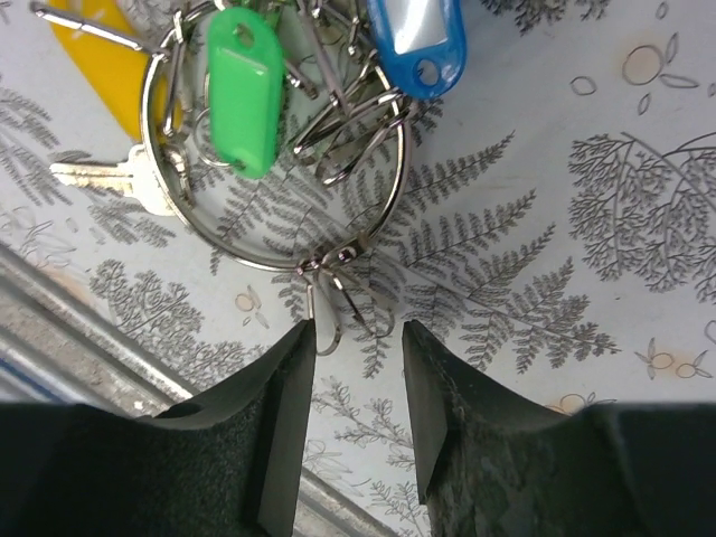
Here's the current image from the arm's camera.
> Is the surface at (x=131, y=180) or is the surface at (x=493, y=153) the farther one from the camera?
the surface at (x=131, y=180)
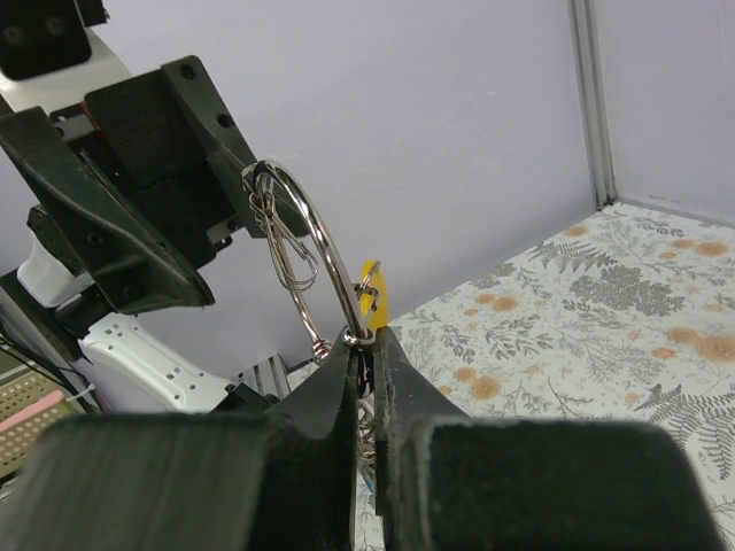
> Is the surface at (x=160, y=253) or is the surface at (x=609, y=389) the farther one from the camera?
the surface at (x=609, y=389)
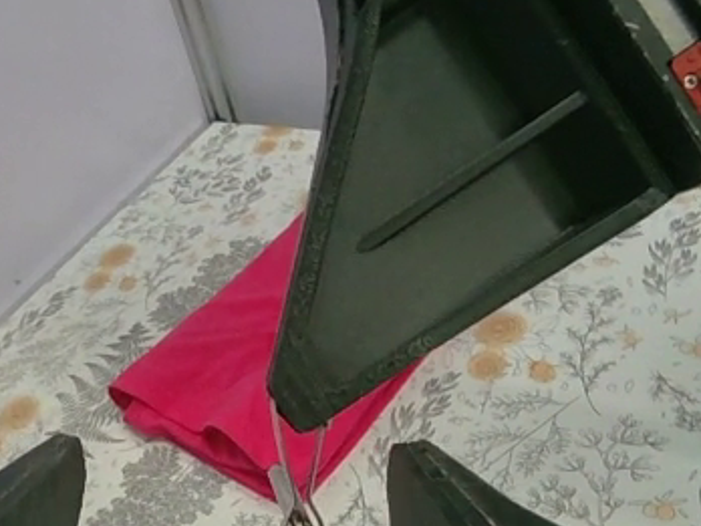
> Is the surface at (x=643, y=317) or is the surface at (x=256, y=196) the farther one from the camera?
the surface at (x=256, y=196)
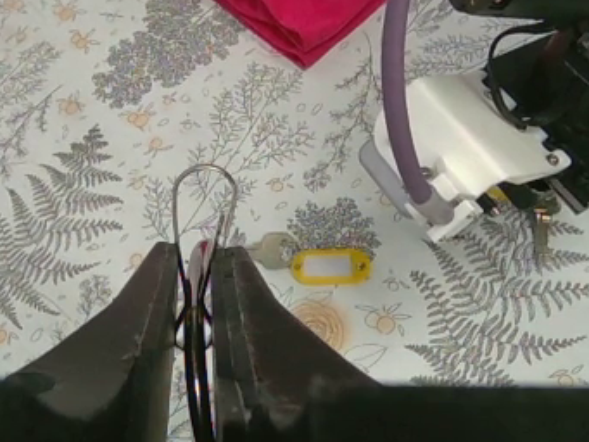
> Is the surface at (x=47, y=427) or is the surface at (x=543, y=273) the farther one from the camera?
the surface at (x=543, y=273)
